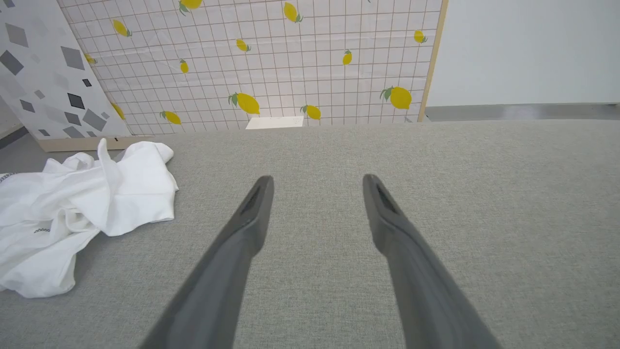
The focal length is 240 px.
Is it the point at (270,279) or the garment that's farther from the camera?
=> the garment
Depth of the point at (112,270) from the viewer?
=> 23.7 centimeters
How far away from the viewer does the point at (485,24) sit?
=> 89.0 centimeters
